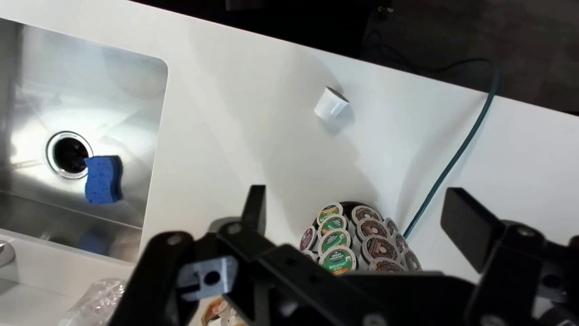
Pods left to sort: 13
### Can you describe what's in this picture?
A robot gripper hangs over a white counter with a small white object, a cluster of coffee pods and a dark cable, beside a metal sink holding a blue sponge.

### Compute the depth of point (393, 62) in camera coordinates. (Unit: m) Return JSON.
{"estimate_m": 1.412}

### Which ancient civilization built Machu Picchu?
The Inca

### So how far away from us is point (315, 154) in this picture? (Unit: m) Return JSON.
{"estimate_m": 0.603}

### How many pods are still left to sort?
There are 13 pods left to sort.

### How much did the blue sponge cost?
Can't tell from the photo

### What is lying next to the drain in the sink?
A blue sponge

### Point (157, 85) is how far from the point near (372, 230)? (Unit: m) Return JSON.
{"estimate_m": 0.572}

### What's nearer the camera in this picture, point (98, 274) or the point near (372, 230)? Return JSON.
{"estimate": "point near (372, 230)"}

